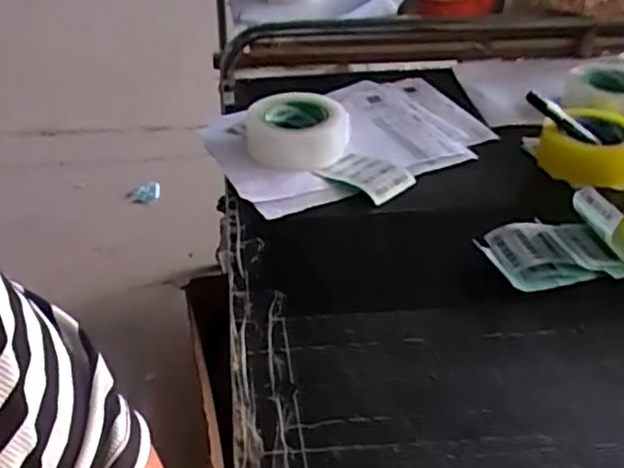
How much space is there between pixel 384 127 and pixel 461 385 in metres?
0.409

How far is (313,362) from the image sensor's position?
0.582m

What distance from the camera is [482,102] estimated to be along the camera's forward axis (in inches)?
37.63

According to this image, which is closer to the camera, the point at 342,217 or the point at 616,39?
the point at 342,217

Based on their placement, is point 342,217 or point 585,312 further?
point 342,217

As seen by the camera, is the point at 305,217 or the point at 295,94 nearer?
the point at 305,217

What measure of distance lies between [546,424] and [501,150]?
39.7 cm

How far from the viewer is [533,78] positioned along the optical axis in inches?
37.21

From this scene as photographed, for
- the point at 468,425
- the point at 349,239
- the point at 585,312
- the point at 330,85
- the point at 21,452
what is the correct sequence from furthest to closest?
the point at 330,85, the point at 349,239, the point at 585,312, the point at 468,425, the point at 21,452

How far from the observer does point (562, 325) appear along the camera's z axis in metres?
0.621

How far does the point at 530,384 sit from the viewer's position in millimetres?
563

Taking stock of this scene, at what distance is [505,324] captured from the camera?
2.014 ft

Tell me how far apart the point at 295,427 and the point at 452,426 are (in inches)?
4.75

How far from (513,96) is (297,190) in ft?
1.239

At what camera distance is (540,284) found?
663mm

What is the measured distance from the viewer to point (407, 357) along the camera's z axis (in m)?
0.583

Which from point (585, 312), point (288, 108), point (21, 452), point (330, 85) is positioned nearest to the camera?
point (21, 452)

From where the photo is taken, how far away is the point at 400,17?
91.9 centimetres

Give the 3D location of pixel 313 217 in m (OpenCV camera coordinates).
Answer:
(0.001, -0.018, 0.743)

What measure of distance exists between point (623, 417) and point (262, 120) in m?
0.509

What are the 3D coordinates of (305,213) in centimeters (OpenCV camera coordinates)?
(-0.8, -2.3, 74.4)

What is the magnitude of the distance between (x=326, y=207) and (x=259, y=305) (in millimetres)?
150

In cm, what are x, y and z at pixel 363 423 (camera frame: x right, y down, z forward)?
(4.0, 14.8, 53.3)
